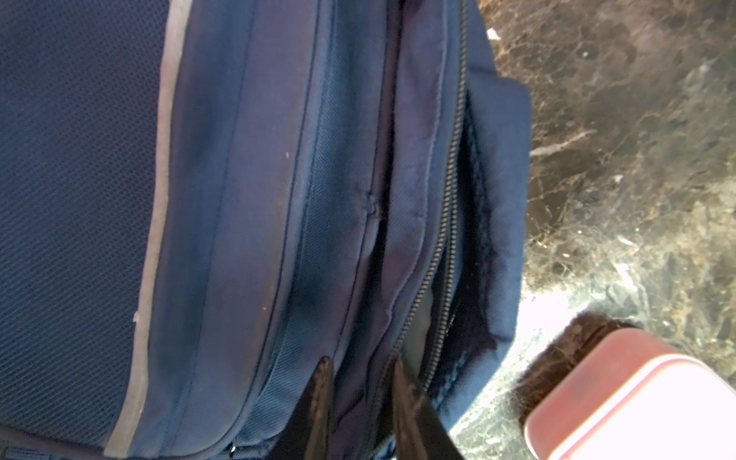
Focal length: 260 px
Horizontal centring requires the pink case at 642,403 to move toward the left.
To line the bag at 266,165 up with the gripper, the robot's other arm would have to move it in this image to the right.
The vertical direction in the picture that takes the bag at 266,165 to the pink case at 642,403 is down.
